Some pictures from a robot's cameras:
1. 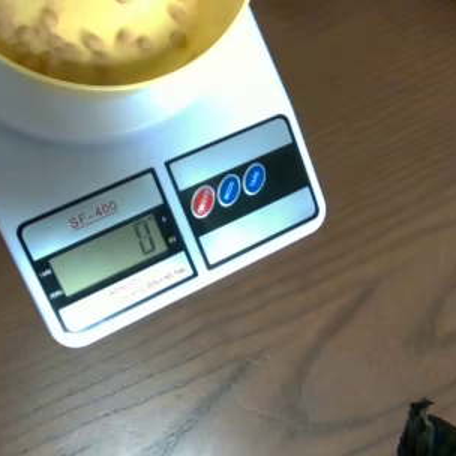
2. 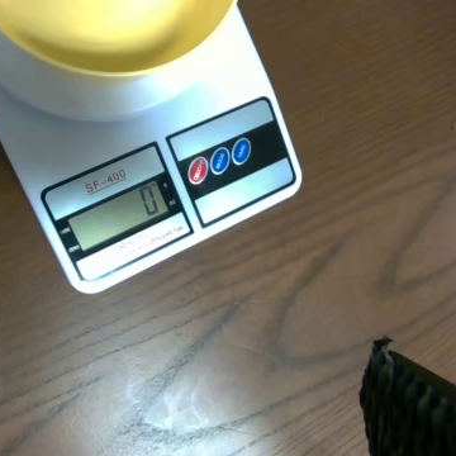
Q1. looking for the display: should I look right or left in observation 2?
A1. left

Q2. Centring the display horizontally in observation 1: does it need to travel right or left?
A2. right

